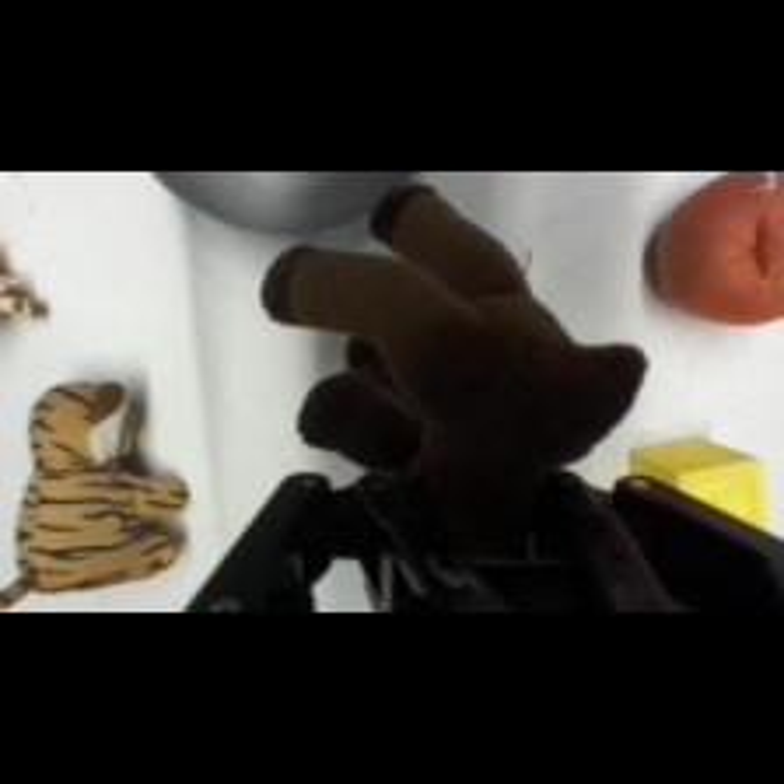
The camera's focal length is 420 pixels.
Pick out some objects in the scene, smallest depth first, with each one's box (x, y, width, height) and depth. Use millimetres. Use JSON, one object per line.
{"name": "orange round plush", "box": [658, 172, 126, 154], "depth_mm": 245}
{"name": "tiger plush toy", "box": [0, 385, 189, 224], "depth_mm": 256}
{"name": "gray metal bowl", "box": [154, 172, 262, 62], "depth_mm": 261}
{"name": "yellow cube", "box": [630, 438, 136, 90], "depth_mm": 279}

